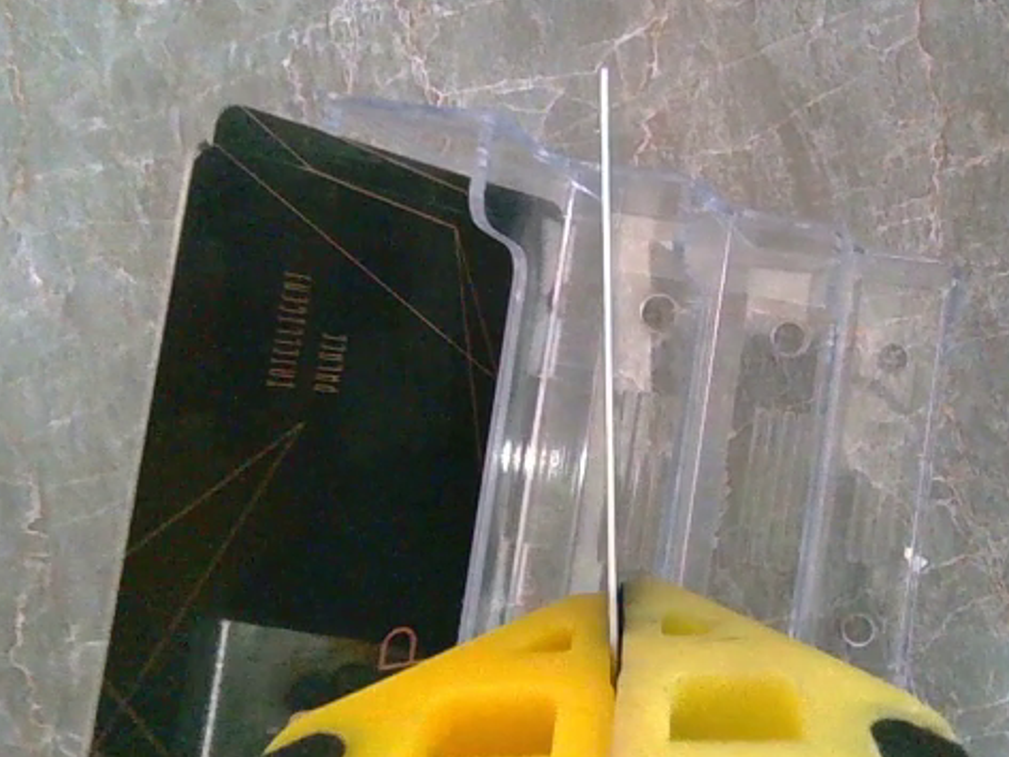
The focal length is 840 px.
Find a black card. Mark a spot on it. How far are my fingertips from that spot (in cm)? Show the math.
Where the fingertips would meet: pixel (631, 630), depth ≈ 9.4 cm
Black card: pixel (335, 329), depth ≈ 10.8 cm
Forward = object depth − fingertip depth = 10.8 − 9.4 = 1.4 cm
Right of the fingertips ≈ -3.8 cm
Down from the fingertips ≈ -3.3 cm
Distance = √(forward² + right² + down²) = √(1.4² + (-3.8)² + (-3.3)²) = 5.2 cm
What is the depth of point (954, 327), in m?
0.19
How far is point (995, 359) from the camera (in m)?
0.19
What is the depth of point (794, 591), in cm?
19.0
